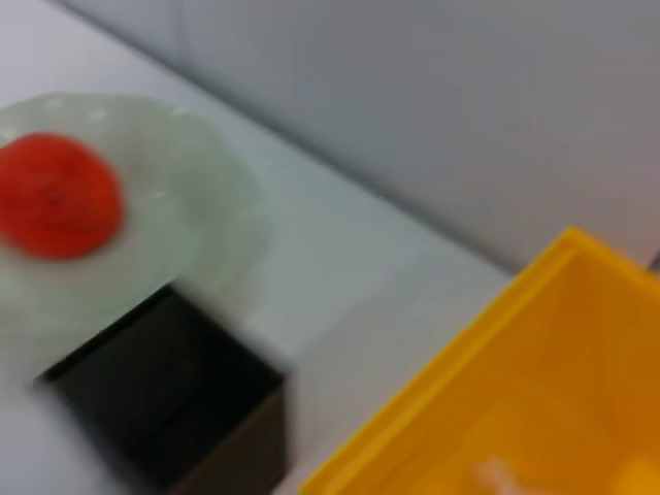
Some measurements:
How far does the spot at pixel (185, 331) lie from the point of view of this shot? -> The depth is 0.298 metres.
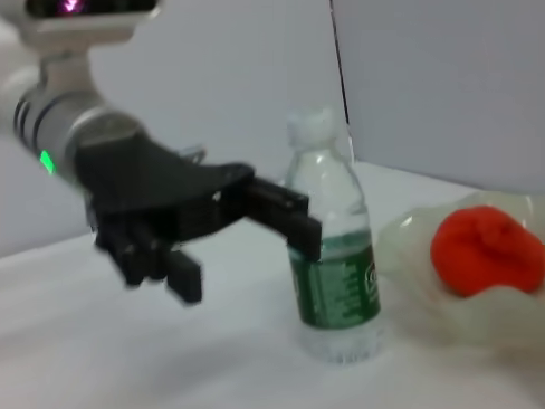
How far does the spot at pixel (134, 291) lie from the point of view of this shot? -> The depth is 0.671 metres.
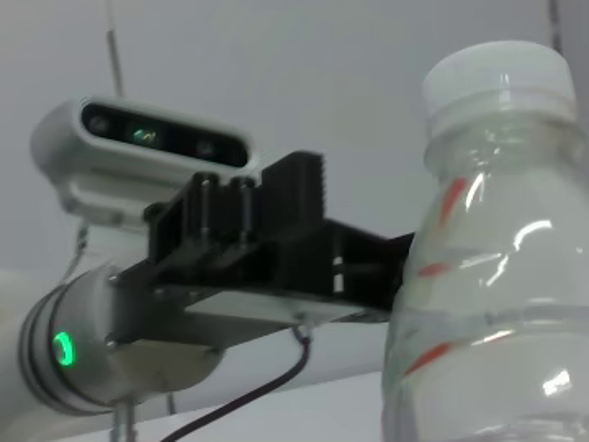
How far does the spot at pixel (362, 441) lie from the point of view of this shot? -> The depth is 0.749 metres.
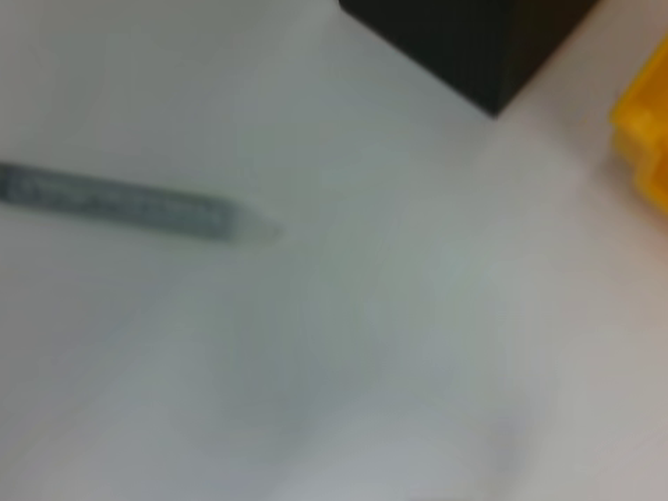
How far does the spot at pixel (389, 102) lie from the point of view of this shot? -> The depth is 0.298 metres.
